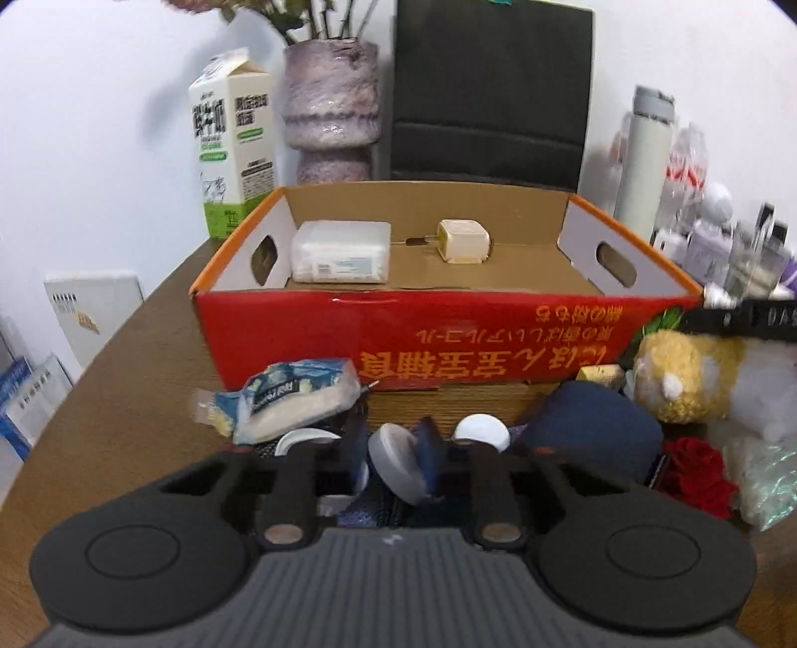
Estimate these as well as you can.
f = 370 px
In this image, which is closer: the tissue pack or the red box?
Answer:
The tissue pack.
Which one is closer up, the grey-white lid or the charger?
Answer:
The grey-white lid.
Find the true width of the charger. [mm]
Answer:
52 millimetres.
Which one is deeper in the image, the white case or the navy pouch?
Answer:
The white case.
